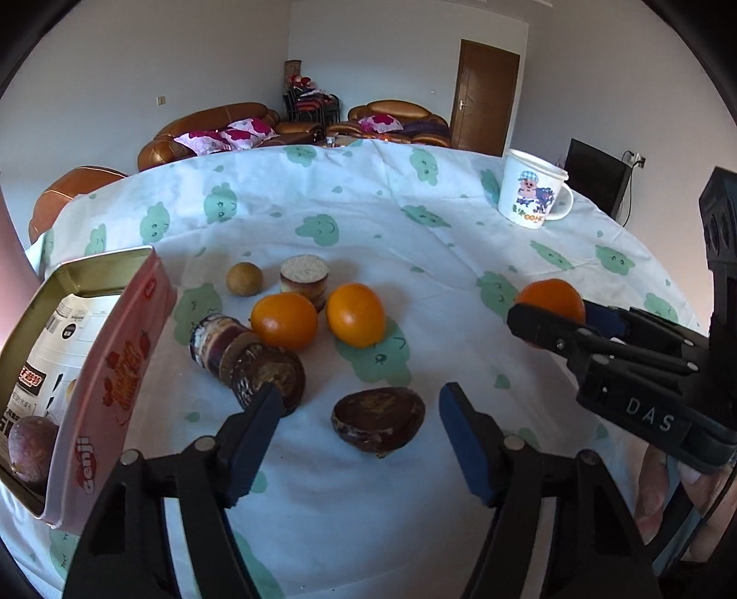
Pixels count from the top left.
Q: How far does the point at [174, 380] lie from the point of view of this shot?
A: 0.144m.
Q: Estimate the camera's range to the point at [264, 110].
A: 2.726m.
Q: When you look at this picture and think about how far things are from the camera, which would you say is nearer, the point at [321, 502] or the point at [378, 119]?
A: The point at [321, 502].
